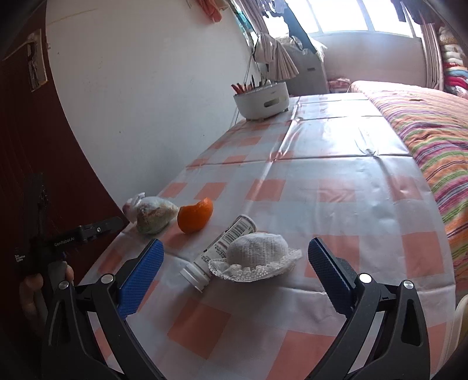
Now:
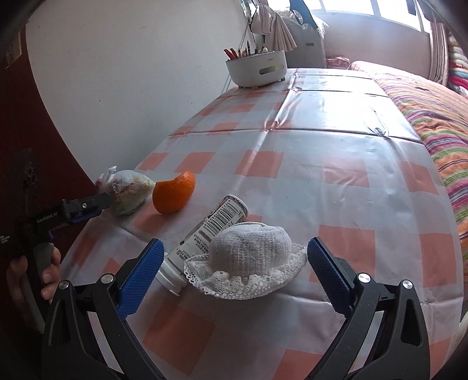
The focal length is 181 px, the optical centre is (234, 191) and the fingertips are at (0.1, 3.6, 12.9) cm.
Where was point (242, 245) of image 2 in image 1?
[250, 245]
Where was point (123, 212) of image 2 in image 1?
[150, 231]
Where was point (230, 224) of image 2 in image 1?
[241, 235]
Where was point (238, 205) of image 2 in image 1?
[248, 222]
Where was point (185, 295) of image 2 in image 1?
[205, 293]
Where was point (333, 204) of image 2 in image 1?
[324, 218]
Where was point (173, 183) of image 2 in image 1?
[195, 207]
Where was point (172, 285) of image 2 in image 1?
[197, 282]
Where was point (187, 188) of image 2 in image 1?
[207, 212]
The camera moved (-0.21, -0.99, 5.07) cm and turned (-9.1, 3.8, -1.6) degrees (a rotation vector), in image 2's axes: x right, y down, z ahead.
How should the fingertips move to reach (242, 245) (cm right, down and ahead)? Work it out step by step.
Same point in image 1: (250, 245)
Lens distortion: small
Without the rotation = (250, 245) rotated by (9.1, -3.8, 1.6) degrees = (237, 215)
Parallax in y = 215 - 245 = -30 px
Pixels from centre = 215 - 191 = 24 px
Depth = (focal length * move down - pixels from centre * move ahead) / parallax = (181 * (-0.99) - 24 * 5.07) / (-30) = (-179.19 - 121.68) / (-30) = -300.87 / (-30) = 10.0 cm
Right of the camera = (x - centre x) * depth / focal length = (242 - 234) * 10.0 / 181 = 0.4 cm
Down from the camera = (y - centre y) * depth / focal length = (245 - 191) * 10.0 / 181 = 3.0 cm
From the fingertips = (right, down, depth) - fingertips = (0.4, 3.0, 10.0) - (0.1, 3.6, 12.9) = (0.3, -0.6, -2.9) cm
Is that point where the fingertips would close? maybe
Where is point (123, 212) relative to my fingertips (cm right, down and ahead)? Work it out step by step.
Same point in image 1: (150, 231)
Lens distortion: too large to triangulate
Depth ~ 23.0 cm
Right of the camera ~ -16.5 cm
Down from the camera ~ 3.0 cm
From the fingertips = (right, down, depth) - fingertips = (-16.5, 3.0, 23.0) - (0.1, 3.6, 12.9) = (-16.6, -0.6, 10.1) cm
Is that point where the fingertips would close? no
